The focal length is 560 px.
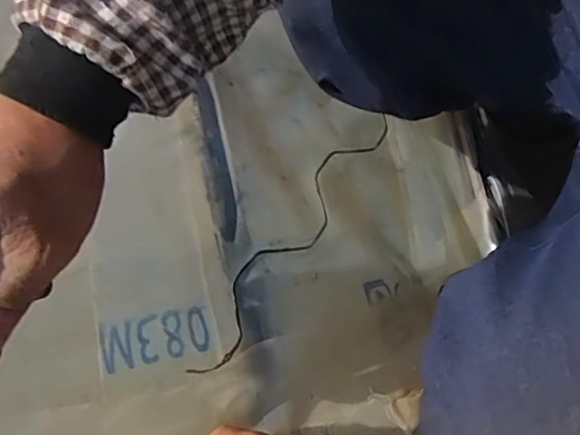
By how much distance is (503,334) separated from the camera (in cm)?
33.2

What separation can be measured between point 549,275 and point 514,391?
0.082 m

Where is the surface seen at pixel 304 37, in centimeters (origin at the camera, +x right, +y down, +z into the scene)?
(1.1, -13.3, 41.4)

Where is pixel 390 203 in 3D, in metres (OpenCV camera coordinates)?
(0.091, -0.012, 0.505)

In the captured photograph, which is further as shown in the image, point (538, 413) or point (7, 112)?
point (538, 413)

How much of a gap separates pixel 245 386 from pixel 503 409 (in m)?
0.162

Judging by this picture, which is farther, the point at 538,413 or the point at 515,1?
the point at 515,1

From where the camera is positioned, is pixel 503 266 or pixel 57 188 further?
pixel 503 266

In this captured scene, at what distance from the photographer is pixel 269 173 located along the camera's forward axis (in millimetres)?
448

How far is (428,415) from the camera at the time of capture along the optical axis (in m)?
0.340

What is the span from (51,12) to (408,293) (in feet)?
1.134

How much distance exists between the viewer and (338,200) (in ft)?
1.537

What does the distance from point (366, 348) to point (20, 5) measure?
0.318 metres

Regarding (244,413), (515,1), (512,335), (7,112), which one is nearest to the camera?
(7,112)

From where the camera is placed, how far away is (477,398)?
1.040ft

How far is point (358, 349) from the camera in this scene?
0.426 meters

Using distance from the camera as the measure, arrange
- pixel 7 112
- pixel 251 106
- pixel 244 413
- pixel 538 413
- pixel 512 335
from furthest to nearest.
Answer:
pixel 251 106 → pixel 244 413 → pixel 512 335 → pixel 538 413 → pixel 7 112

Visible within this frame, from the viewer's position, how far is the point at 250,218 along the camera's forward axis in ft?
1.390

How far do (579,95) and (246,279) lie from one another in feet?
0.861

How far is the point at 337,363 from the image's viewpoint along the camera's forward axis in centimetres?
41.3

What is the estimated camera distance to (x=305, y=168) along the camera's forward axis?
46.6 cm

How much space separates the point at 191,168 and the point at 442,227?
249mm

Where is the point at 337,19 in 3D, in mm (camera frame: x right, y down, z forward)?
(34, -140, 394)
